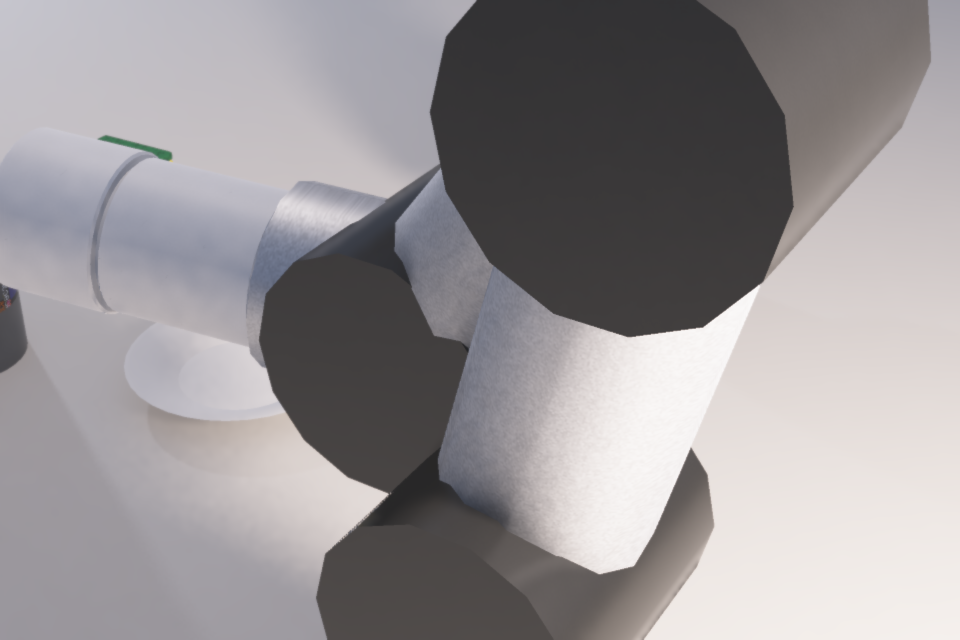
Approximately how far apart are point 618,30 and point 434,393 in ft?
0.697

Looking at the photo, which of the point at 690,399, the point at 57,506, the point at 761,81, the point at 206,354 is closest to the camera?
the point at 761,81

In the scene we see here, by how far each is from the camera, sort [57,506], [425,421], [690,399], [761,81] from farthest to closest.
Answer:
[57,506]
[425,421]
[690,399]
[761,81]

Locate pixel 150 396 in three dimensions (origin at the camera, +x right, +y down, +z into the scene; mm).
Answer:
(-194, 45, 878)

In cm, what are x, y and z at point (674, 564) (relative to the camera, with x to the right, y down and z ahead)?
(7.0, 8.8, 53.6)

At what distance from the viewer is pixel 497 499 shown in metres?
0.481

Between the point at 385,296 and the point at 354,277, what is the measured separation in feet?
0.046

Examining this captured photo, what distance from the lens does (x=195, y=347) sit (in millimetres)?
945

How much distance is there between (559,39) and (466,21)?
2.7 centimetres

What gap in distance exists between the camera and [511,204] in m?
0.402

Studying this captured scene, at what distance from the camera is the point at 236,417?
2.816ft

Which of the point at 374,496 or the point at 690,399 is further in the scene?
the point at 374,496

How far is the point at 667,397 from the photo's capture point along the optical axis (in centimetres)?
44.6

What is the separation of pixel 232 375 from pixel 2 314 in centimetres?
14.6

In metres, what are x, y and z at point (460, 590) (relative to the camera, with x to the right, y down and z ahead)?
(-0.006, 0.088, 0.484)

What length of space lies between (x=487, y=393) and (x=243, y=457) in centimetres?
41.4

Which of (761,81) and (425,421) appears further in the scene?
(425,421)

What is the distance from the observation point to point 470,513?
0.488m

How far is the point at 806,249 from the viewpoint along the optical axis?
1.074m

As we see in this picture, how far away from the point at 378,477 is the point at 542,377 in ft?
0.498

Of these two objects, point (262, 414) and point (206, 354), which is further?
point (206, 354)

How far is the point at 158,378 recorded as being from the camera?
90.6cm

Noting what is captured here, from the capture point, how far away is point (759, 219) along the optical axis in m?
0.364
